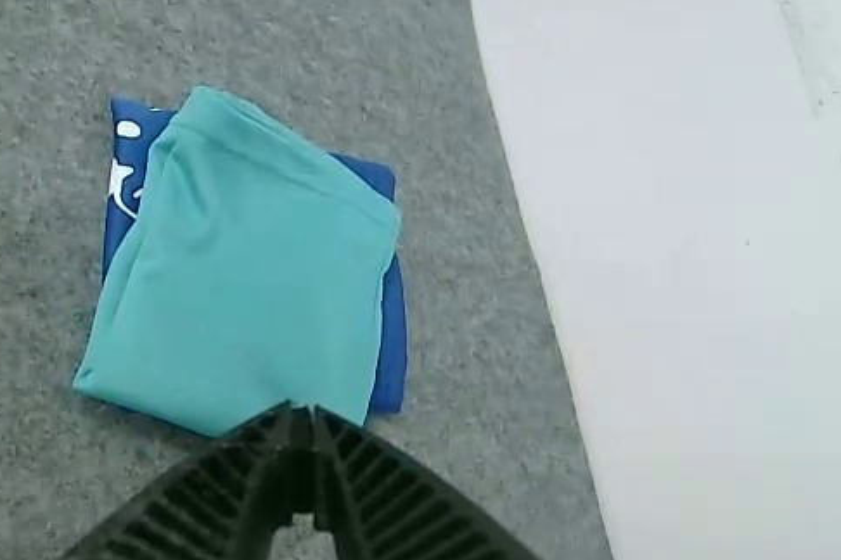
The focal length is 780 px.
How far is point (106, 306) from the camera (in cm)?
35.4
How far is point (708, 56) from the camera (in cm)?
53.6
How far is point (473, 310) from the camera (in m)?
0.551
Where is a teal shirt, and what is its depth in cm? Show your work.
Location: (246, 291)
Endpoints: (205, 434), (305, 140)
Size in pixels = √((305 − 205)² + (434 − 140)²) = 311 px
Physical size ≈ 16.0 cm
Distance = focal length × physical size / size in pixels = 780 × 16.0 / 311 = 40.1 cm
